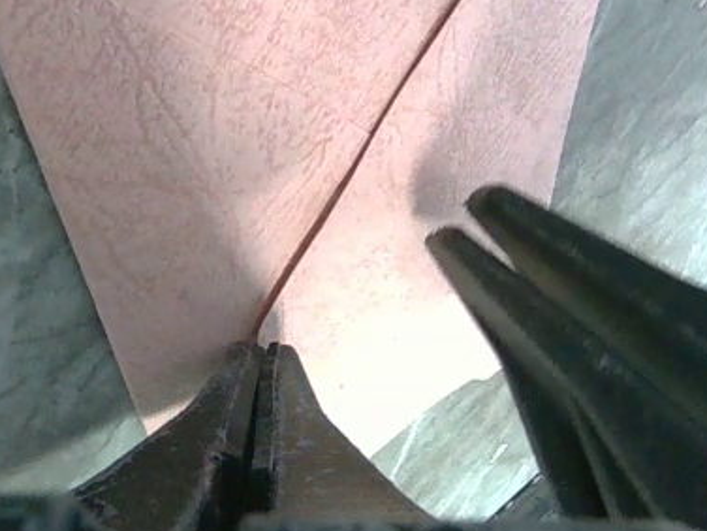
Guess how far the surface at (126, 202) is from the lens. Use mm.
106 millimetres

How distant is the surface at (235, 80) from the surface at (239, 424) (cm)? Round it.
4 centimetres

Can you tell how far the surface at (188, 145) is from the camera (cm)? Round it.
11 centimetres

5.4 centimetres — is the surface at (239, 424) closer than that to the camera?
no

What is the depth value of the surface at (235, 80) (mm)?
107 millimetres

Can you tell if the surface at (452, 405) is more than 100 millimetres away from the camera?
yes

